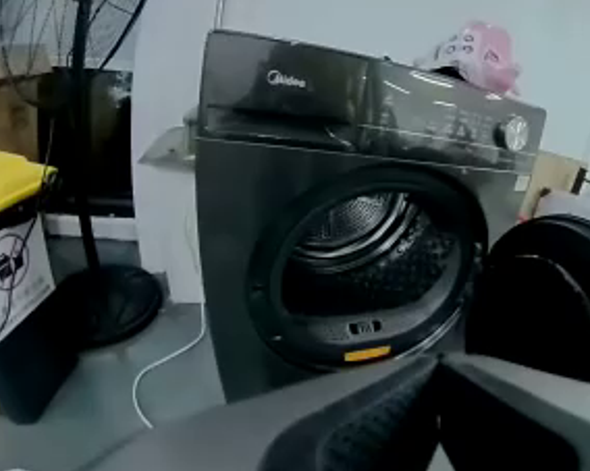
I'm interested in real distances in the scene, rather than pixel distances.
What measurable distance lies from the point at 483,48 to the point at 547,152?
1.220m

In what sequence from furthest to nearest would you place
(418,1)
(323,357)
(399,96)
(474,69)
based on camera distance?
(418,1)
(323,357)
(474,69)
(399,96)

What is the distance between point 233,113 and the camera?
1.330 feet

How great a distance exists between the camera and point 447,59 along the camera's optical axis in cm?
52.9

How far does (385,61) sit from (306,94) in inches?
4.54

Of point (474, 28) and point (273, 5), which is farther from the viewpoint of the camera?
point (273, 5)

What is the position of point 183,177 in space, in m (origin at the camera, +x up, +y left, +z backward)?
(0.165, 0.334, -0.986)

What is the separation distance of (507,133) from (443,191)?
15.3 centimetres

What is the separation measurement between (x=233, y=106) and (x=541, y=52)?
4.948 ft

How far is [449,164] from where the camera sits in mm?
448

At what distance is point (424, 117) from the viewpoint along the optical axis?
41.0cm

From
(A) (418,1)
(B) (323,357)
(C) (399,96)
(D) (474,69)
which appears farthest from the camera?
(A) (418,1)

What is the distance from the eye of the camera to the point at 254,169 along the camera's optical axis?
439mm

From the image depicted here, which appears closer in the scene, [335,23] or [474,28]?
[474,28]

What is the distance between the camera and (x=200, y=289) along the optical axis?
118.8 centimetres

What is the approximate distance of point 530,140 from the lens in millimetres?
448

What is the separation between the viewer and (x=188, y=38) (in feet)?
3.087

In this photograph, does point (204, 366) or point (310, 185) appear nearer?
point (310, 185)

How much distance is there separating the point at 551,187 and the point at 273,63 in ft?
5.731

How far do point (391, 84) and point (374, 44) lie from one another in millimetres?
789

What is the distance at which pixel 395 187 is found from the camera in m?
0.467

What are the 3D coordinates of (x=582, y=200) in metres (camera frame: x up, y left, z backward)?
(0.174, -1.525, -1.208)

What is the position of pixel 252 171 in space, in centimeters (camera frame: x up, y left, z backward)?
(8.5, 5.9, -44.0)
